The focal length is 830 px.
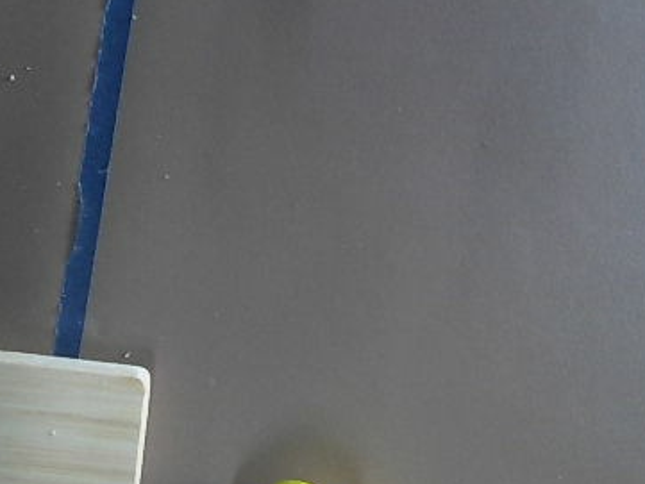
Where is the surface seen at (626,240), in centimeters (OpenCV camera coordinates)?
(11.8, -0.1, 32.9)

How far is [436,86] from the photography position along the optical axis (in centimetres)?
31.6

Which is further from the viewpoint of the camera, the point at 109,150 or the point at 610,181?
the point at 610,181

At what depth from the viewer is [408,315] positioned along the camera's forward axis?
0.322 metres

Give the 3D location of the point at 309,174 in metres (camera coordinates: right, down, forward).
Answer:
(-0.005, -0.026, 0.313)

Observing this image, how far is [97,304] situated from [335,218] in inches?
3.78

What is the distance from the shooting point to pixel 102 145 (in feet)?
0.998

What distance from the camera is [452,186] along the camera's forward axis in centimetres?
32.0

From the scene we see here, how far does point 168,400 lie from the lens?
315 mm

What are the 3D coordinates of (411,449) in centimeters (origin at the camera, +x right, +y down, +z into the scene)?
(3.5, 8.2, 32.7)

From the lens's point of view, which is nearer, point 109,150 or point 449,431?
point 109,150

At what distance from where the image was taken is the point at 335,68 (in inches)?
12.24

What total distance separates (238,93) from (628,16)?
151 mm

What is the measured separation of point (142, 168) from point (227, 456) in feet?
0.380

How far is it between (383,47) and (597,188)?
3.91 inches

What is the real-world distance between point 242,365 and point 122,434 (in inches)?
2.04

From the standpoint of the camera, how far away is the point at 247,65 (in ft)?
1.008

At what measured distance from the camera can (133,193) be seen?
307 mm

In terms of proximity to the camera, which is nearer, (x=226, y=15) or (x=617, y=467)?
(x=226, y=15)

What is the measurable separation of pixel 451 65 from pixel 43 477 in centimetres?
21.7

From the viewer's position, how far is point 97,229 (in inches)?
12.07
